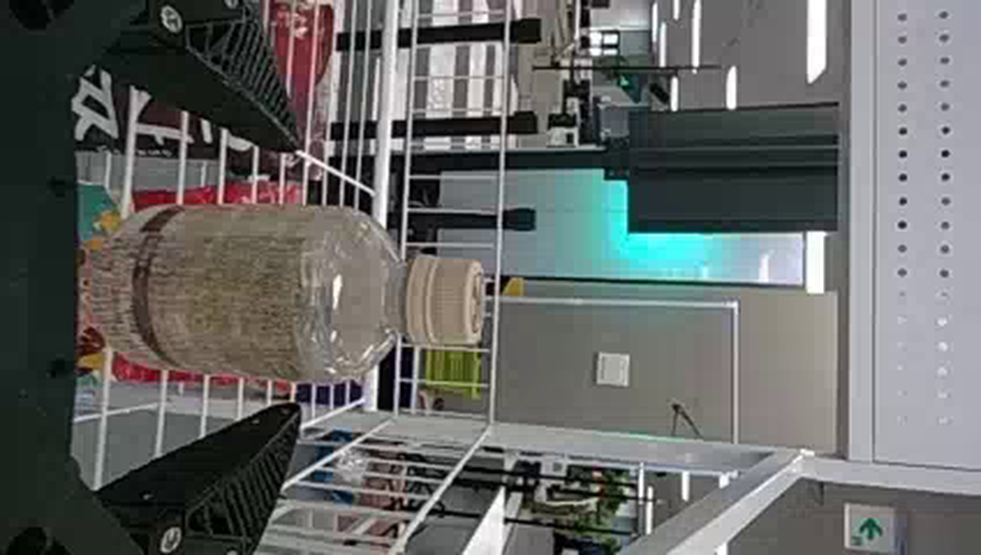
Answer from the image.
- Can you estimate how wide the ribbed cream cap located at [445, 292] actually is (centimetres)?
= 2.6
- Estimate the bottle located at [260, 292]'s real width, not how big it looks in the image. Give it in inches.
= 2.3
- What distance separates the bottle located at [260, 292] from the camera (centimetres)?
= 15.2
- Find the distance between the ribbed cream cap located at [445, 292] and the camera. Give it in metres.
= 0.161
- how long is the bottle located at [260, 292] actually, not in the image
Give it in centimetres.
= 13.0
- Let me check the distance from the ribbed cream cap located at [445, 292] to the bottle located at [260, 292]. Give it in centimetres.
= 5.6
